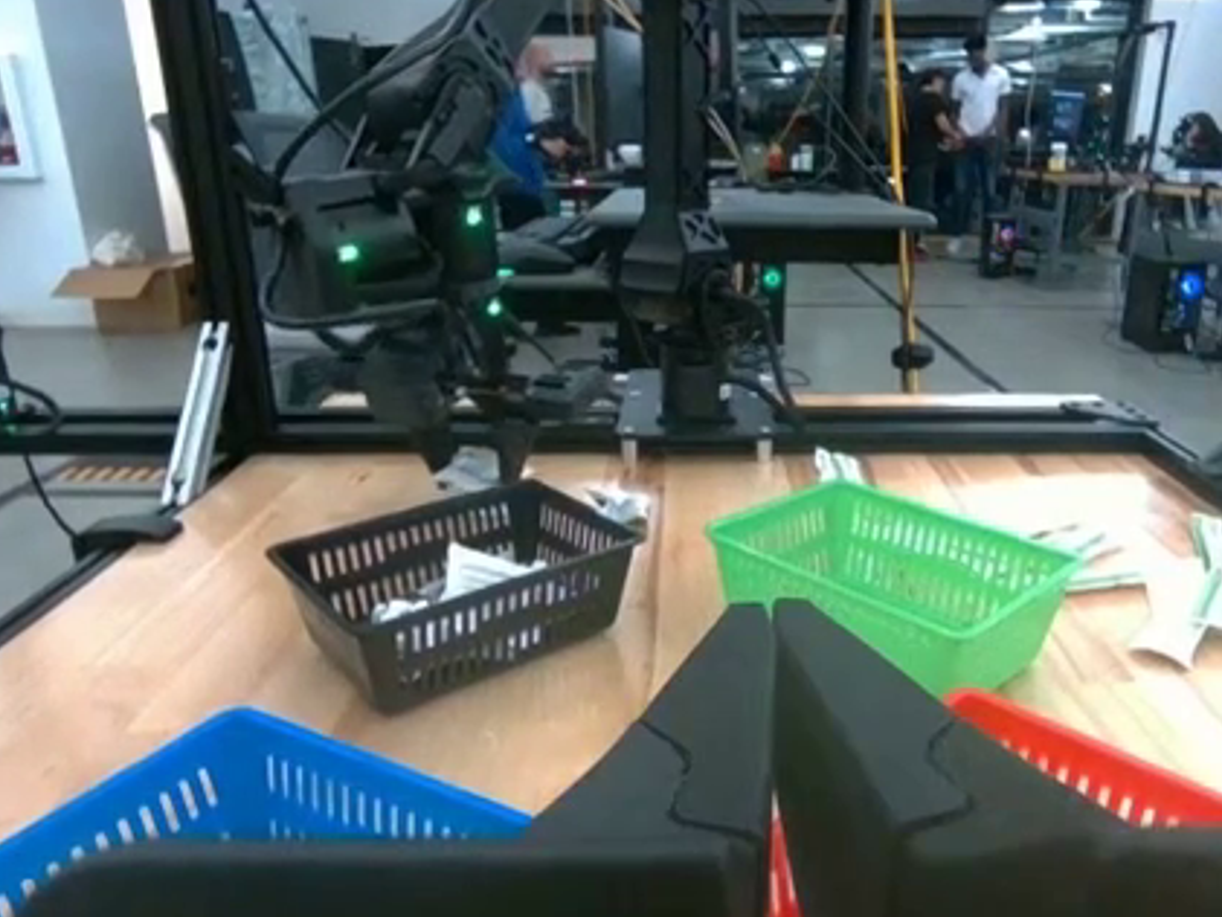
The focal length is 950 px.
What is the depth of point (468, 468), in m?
0.718
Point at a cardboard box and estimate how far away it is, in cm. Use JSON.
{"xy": [143, 294], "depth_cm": 398.4}
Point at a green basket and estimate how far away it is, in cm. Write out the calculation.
Pixel: (930, 578)
Edges: (709, 526), (1042, 637)
Size in the image = sqrt((1042 - 709)^2 + (637 - 526)^2) = 351 px
Real size ≈ 17.0 cm
Depth = focal length * real size / size in the image = 950 * 17.0 / 351 = 46.0 cm
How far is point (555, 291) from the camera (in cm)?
127.6
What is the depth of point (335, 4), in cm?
336.1
